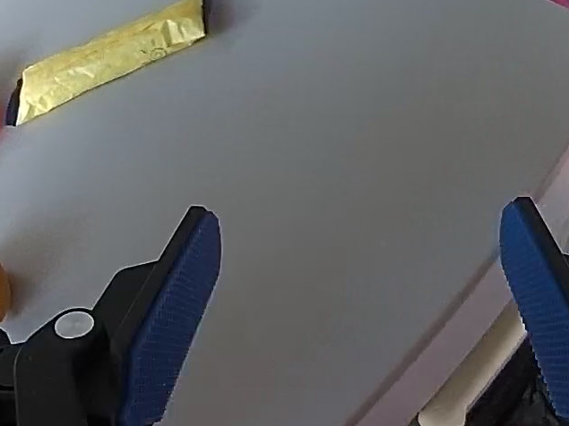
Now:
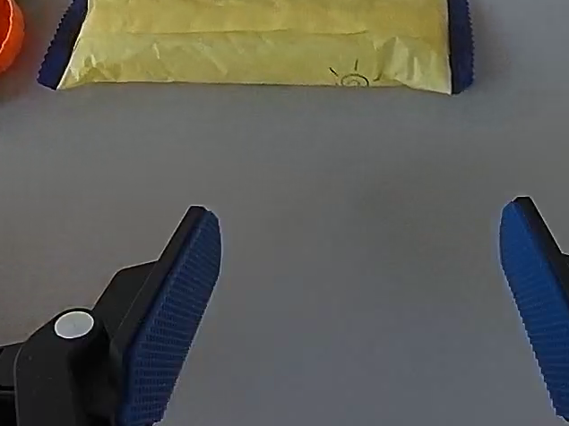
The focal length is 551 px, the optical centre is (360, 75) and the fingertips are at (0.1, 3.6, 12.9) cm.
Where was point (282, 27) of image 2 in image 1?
[112, 40]
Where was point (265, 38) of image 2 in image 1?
[105, 49]
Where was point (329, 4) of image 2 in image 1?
[136, 22]
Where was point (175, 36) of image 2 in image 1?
[64, 69]
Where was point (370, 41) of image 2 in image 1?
[155, 28]
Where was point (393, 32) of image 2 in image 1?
[166, 18]
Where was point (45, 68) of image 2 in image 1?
[7, 117]
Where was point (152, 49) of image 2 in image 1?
[56, 80]
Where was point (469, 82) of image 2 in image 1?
[215, 27]
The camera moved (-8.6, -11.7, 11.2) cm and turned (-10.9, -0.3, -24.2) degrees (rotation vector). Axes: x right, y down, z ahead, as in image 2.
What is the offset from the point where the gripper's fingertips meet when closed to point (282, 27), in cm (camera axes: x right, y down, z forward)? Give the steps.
Same point in image 1: (112, 40)
Lens distortion: too large to triangulate
Estimated depth ≈ 17.5 cm
Right of the camera = (x − centre x) × depth ÷ focal length = (282 − 360) × 17.5 ÷ 551 = -2.5 cm
Down from the camera = (y − centre y) × depth ÷ focal length = (27 − 75) × 17.5 ÷ 551 = -1.5 cm
From the fingertips = (right, down, depth) − fingertips = (-2.5, -1.5, 17.5) − (0.1, 3.6, 12.9) = (-2.6, -5.1, 4.6) cm
Between the fingers? no
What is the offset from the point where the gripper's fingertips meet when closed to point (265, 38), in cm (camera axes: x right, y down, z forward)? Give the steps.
Same point in image 1: (105, 49)
Lens distortion: too large to triangulate
Estimated depth ≈ 17.3 cm
Right of the camera = (x − centre x) × depth ÷ focal length = (265 − 360) × 17.3 ÷ 551 = -3.0 cm
Down from the camera = (y − centre y) × depth ÷ focal length = (38 − 75) × 17.3 ÷ 551 = -1.2 cm
From the fingertips = (right, down, depth) − fingertips = (-3.0, -1.2, 17.3) − (0.1, 3.6, 12.9) = (-3.1, -4.8, 4.4) cm
Between the fingers? no
